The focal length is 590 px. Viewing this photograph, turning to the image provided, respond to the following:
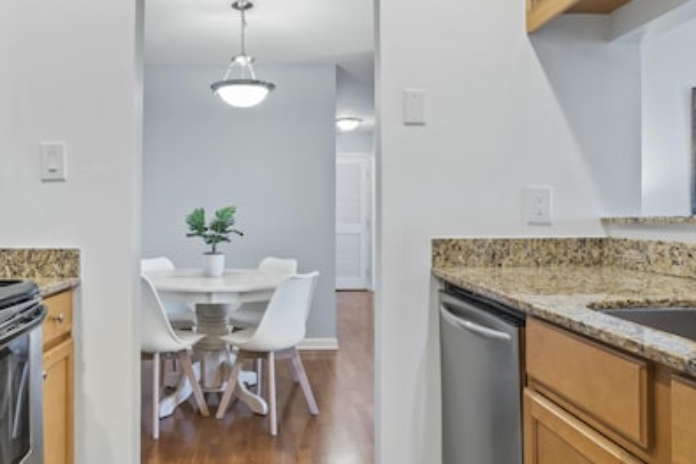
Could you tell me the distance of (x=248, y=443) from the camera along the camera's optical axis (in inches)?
108

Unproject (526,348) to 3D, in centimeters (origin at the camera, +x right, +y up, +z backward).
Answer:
(40, -27, -142)

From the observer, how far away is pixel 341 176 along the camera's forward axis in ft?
29.8

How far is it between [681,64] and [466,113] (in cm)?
81

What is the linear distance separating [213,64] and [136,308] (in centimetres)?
330

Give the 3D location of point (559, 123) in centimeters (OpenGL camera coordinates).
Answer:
(72, 38, -217)

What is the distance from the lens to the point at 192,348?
10.5ft

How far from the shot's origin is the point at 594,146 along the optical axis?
2.19 m

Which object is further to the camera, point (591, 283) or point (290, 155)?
point (290, 155)

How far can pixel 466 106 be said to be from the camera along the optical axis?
2.12 m

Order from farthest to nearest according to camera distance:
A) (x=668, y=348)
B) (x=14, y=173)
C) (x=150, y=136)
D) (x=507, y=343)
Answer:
(x=150, y=136) → (x=14, y=173) → (x=507, y=343) → (x=668, y=348)

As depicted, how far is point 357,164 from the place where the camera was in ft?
29.9

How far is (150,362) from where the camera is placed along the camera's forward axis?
430 centimetres

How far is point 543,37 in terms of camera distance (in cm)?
216

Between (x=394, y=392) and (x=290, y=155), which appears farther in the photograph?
(x=290, y=155)

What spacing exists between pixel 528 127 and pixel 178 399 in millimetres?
2237

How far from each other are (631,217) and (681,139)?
0.41 metres

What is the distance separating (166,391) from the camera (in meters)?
3.46

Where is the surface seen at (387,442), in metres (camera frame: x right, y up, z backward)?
(0.13, -0.71, -2.05)

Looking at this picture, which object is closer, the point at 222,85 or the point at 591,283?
the point at 591,283

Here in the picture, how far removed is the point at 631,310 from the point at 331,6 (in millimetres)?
2792

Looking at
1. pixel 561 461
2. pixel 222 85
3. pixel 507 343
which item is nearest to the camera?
pixel 561 461

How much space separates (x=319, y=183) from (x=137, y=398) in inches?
123
